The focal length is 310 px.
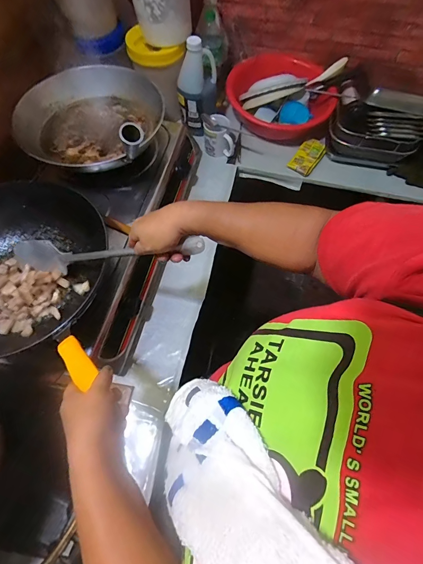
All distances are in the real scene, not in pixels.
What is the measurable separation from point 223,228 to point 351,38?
1063 mm

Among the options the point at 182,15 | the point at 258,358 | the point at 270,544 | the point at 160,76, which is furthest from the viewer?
the point at 160,76

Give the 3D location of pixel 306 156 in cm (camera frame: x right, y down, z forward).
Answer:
(30.7, -40.7, 97.1)

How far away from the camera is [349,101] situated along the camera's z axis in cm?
97.8

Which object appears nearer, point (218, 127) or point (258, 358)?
point (258, 358)

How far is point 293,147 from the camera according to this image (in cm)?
100.5

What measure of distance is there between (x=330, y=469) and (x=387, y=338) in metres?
0.086

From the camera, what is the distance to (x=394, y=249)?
10.27 inches

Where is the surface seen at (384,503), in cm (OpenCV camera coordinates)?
(8.8, 11.3, 15.7)

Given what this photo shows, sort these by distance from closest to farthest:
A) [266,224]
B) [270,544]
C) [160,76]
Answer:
1. [270,544]
2. [266,224]
3. [160,76]

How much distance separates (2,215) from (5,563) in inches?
25.36

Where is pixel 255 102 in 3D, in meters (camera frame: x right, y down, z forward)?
(0.143, -0.585, 0.979)

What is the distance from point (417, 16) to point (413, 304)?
122.0 cm

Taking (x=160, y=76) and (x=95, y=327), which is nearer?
(x=95, y=327)

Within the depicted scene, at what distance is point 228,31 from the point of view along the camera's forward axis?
3.442 ft

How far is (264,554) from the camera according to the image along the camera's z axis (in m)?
0.164

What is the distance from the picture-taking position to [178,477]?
24.8 cm

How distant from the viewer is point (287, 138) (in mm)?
963

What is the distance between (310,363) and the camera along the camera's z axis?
0.223m

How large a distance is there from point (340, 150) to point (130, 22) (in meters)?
0.766

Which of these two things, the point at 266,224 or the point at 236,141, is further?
the point at 236,141

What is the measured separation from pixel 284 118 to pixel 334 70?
213mm

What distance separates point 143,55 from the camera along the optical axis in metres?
0.885
